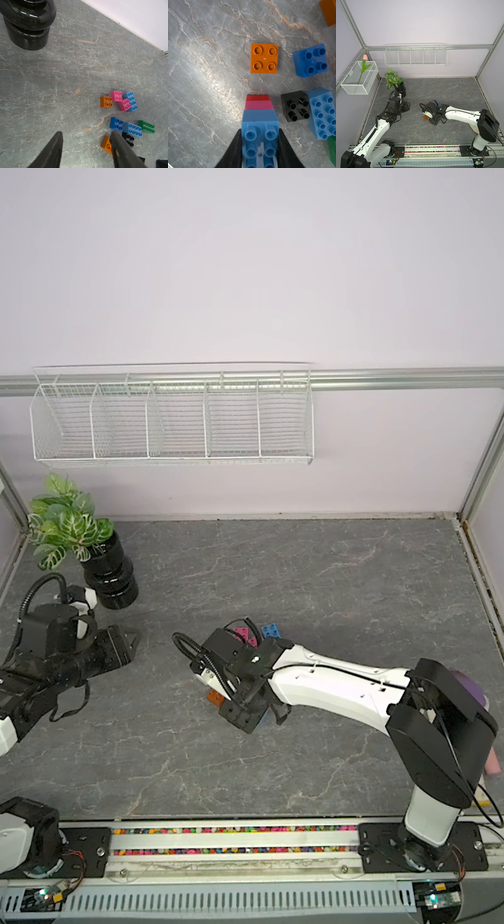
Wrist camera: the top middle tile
[INFO] distance from camera to the black square at pixel (295, 106): 11.9 cm
[INFO] the orange square at pixel (264, 58) est. width: 3.1 cm
[INFO] Euclidean the black square at pixel (295, 106)–the blue square at pixel (311, 61): 5.4 cm
